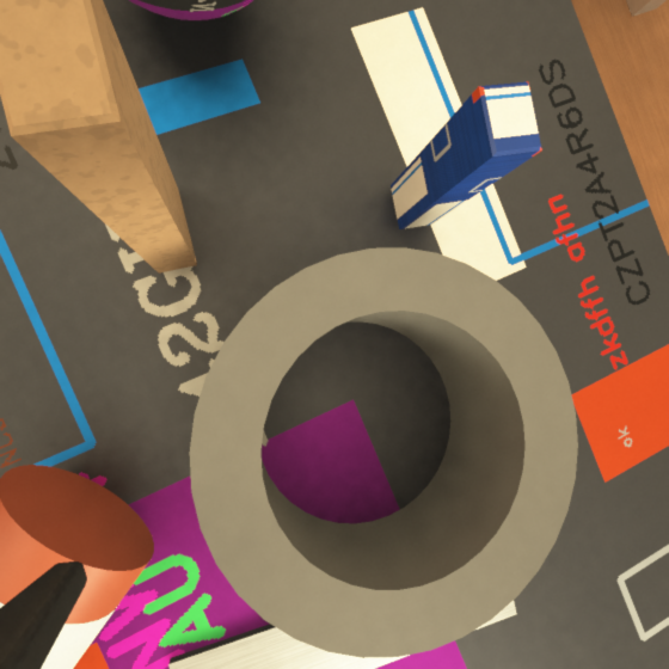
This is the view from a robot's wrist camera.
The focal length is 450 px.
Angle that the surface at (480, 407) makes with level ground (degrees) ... 90 deg
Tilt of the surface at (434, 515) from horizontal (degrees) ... 90 deg
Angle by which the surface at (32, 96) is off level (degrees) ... 0 deg
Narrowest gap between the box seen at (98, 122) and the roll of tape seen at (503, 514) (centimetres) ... 2.7 cm
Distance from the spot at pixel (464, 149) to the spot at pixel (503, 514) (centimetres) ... 10.3 cm
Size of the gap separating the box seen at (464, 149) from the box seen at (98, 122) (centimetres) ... 7.7 cm
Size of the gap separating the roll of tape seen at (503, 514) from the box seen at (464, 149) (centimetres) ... 2.0 cm
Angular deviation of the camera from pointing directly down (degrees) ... 12 deg
